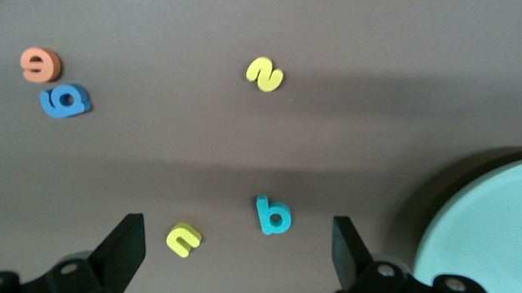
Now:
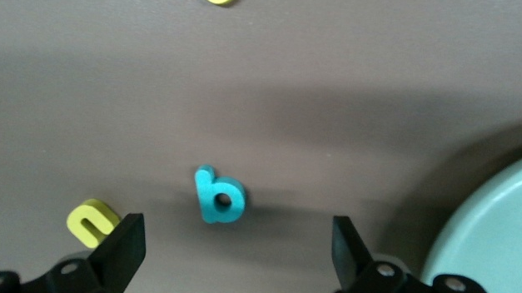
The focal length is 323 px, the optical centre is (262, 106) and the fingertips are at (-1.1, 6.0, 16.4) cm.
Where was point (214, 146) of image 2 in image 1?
[268, 182]
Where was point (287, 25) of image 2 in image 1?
[315, 100]
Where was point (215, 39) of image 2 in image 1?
[267, 113]
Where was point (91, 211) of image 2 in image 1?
[182, 232]
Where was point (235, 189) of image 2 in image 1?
[284, 210]
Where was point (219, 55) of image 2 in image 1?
[270, 123]
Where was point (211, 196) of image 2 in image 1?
[267, 216]
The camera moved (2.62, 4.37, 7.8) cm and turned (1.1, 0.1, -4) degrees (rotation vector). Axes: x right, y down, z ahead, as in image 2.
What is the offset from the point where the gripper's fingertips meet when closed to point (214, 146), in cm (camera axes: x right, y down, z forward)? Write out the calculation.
In image 1: (268, 182)
Lens distortion: small
Without the rotation = (268, 182) rotated by (-1.1, -0.1, 4) degrees = (262, 189)
Parallax in x = 262 - 214 = 48 px
Pixels from centre = 262 - 262 = 0 px
Depth = (focal length * move right - pixels from centre * move ahead) / parallax = (323 * 2.62 - 0 * 7.8) / 48 = (846.26 - 0) / 48 = 846.26 / 48 = 17.6 cm
Right of the camera = (x - centre x) * depth / focal length = (214 - 262) * 17.6 / 323 = -2.6 cm
Down from the camera = (y - centre y) * depth / focal length = (146 - 106) * 17.6 / 323 = 2.2 cm
From the fingertips = (right, down, depth) - fingertips = (-2.6, 2.2, 17.6) - (-1.1, 6.0, 16.4) = (-1.5, -3.8, 1.2) cm
Between the fingers? no
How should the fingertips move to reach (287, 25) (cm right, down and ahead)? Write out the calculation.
In image 1: (315, 100)
Lens distortion: small
Without the rotation = (315, 100) rotated by (-1.1, -0.1, 4) degrees = (314, 110)
Parallax in y = 110 - 25 = 85 px
Pixels from centre = 110 - 106 = 4 px
Depth = (focal length * move down - pixels from centre * move ahead) / parallax = (323 * 4.37 - 4 * 7.8) / 85 = (1411.51 - 31.2) / 85 = 1380.31 / 85 = 16.2 cm
Right of the camera = (x - centre x) * depth / focal length = (287 - 262) * 16.2 / 323 = 1.3 cm
Down from the camera = (y - centre y) * depth / focal length = (25 - 106) * 16.2 / 323 = -4.1 cm
From the fingertips = (right, down, depth) - fingertips = (1.3, -4.1, 16.2) - (-1.1, 6.0, 16.4) = (2.4, -10.1, -0.2) cm
Between the fingers? no
